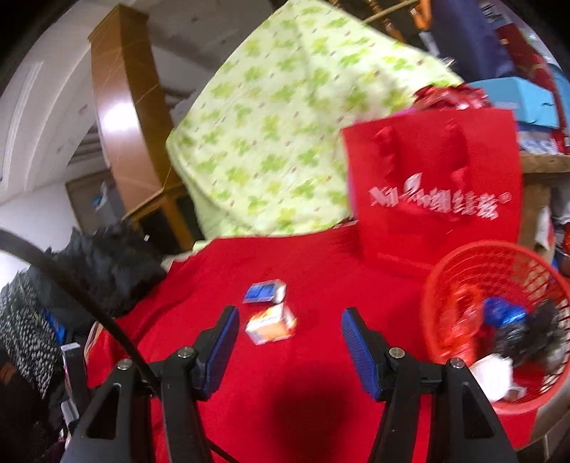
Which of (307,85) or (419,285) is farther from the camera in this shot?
(307,85)

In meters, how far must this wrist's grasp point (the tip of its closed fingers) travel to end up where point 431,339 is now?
0.15

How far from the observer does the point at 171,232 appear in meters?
1.16

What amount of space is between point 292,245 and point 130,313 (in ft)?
2.34

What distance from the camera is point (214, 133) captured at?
3.509ft

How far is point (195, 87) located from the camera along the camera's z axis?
115.01 inches

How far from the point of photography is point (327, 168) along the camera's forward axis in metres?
1.02

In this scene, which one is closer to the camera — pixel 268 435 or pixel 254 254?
pixel 268 435

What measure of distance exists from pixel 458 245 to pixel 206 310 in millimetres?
669

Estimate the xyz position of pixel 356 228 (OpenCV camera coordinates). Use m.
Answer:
(0.248, -0.083, 0.774)

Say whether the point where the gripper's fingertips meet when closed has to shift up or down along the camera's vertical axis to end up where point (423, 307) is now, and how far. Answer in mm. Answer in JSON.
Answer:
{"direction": "down", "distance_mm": 23}

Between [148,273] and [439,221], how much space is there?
39.30 inches

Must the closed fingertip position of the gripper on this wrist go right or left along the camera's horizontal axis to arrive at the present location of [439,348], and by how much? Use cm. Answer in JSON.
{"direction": "right", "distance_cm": 13.9}

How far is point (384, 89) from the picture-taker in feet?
1.65

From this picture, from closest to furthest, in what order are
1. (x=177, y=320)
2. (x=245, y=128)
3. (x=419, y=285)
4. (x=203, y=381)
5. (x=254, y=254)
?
(x=203, y=381) → (x=419, y=285) → (x=177, y=320) → (x=254, y=254) → (x=245, y=128)

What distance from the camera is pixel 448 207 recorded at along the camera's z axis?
294mm

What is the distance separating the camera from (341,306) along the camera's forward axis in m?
0.44

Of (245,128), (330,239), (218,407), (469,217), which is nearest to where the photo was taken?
(469,217)

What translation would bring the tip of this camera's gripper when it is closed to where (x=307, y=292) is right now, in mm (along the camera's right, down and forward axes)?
(46, 63, 399)

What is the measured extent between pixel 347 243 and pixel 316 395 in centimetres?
49.6

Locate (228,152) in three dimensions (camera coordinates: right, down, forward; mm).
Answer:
(-327, -544, 1088)

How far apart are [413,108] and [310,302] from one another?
51.7 cm

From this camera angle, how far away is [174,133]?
1.11 m

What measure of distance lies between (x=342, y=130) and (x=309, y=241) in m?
0.46

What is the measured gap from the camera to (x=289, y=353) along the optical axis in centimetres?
37.6

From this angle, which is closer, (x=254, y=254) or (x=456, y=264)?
(x=456, y=264)

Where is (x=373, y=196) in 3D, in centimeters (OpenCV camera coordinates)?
(17.6, -11.3, 42.1)
